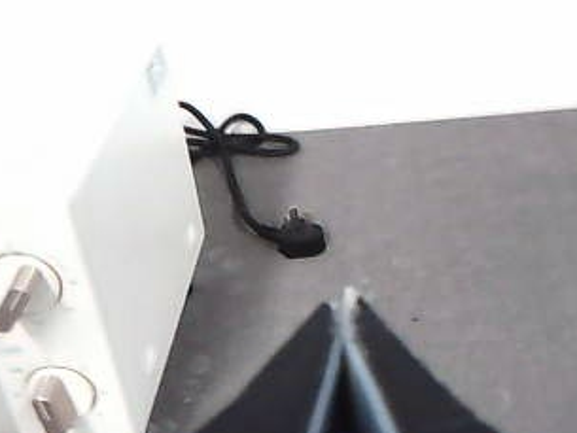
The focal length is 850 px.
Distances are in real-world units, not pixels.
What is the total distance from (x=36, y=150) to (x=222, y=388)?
21.6cm

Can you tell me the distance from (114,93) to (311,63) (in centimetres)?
35.6

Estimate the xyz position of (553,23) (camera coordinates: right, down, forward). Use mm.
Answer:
(246, -179, 769)

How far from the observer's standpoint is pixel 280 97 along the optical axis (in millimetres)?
822

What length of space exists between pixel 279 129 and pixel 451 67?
0.589 feet

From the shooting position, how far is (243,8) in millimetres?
772

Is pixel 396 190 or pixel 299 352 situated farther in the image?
pixel 396 190

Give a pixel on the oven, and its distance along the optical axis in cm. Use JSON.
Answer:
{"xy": [108, 197], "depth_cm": 45.0}

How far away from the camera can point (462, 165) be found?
0.75 meters

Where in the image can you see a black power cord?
(237, 150)

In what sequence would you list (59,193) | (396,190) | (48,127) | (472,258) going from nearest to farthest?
(59,193)
(48,127)
(472,258)
(396,190)

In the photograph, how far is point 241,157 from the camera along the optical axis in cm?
80.5

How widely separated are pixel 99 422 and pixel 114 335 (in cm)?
5.5

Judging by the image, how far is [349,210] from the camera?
0.71 meters

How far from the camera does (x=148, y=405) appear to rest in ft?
1.68

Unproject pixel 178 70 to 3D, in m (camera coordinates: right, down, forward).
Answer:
(-0.104, -0.138, 0.808)

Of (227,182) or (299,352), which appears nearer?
(299,352)

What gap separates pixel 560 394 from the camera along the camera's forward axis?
529 millimetres

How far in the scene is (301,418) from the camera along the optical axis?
0.09 metres
